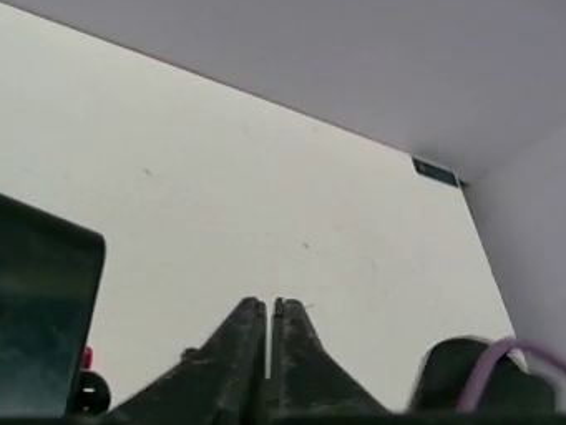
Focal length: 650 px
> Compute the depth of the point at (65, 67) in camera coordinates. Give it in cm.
Maybe 67.8 centimeters.
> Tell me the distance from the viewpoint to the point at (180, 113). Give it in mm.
I'd say 750 millimeters.
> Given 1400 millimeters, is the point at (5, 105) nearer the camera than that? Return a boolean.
True
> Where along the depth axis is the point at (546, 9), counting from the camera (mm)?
Roughly 825 millimeters from the viewpoint.
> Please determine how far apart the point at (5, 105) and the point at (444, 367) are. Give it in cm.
47.6 centimeters or so.
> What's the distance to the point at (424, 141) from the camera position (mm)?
Roughly 1021 millimeters.
